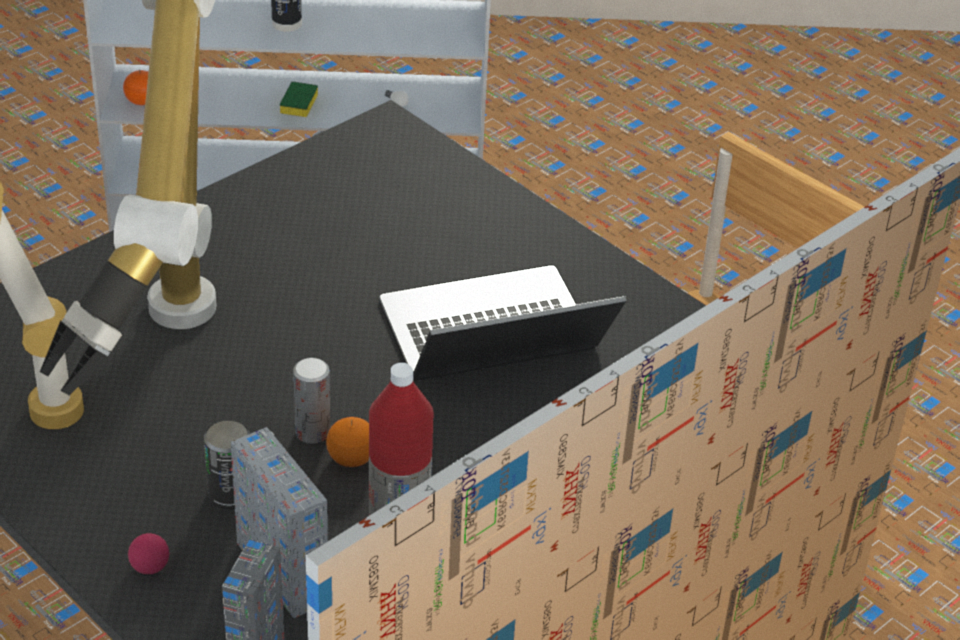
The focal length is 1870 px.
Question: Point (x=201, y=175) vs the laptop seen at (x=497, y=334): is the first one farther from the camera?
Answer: Yes

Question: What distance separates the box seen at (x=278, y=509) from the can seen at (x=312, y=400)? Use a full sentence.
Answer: The box seen at (x=278, y=509) and the can seen at (x=312, y=400) sit about 33 cm from each other.

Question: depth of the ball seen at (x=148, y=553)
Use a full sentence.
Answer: The ball seen at (x=148, y=553) lies at roughly 259 cm from the camera.

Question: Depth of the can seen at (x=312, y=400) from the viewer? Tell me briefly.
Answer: The depth of the can seen at (x=312, y=400) is 277 cm.

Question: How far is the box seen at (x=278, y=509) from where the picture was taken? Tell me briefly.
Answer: The depth of the box seen at (x=278, y=509) is 247 cm.

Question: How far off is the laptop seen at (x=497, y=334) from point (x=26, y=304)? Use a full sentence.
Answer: The distance from point (x=26, y=304) to the laptop seen at (x=497, y=334) is 70 cm.

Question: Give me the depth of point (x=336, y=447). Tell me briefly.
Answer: The camera sees point (x=336, y=447) at a depth of 276 cm.

